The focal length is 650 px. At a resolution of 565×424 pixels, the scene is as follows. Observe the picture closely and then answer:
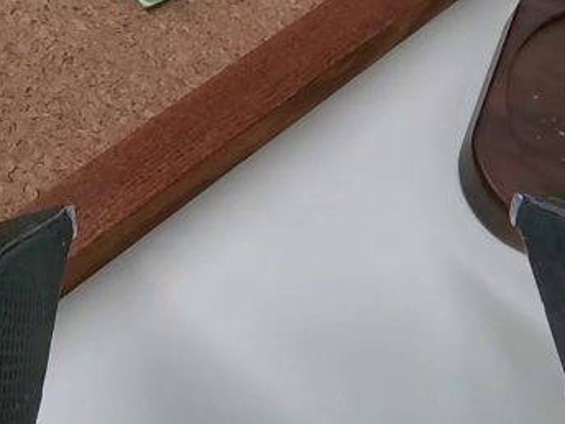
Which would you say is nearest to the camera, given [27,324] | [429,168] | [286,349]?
[27,324]

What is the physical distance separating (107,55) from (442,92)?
0.094m

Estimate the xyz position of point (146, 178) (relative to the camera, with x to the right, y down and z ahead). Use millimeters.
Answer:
(-32, -8, 152)

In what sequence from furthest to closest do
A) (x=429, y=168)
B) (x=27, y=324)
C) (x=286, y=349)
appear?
1. (x=429, y=168)
2. (x=286, y=349)
3. (x=27, y=324)

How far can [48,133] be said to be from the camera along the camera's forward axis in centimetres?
15.5

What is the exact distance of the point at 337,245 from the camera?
0.540ft

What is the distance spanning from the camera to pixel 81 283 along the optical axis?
155mm

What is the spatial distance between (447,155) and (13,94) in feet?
0.379

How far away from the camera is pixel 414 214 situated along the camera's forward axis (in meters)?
0.170

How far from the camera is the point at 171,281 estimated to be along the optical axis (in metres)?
0.157

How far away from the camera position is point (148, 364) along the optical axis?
14.9cm

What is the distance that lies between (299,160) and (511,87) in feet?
0.200

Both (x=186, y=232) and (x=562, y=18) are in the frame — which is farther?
(x=562, y=18)

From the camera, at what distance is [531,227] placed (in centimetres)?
10.1

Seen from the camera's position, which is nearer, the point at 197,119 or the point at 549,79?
the point at 197,119

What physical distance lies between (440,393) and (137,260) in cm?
7.7

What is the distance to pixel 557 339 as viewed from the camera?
0.315ft

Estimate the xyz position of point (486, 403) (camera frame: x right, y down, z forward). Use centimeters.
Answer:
(4.6, 4.3, 15.2)

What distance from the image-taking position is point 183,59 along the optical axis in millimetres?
167

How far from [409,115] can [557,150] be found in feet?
0.126

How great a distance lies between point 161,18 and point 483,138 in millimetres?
91

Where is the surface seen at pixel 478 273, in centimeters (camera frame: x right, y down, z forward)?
(4.8, 1.5, 16.5)

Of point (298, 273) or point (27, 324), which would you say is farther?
point (298, 273)
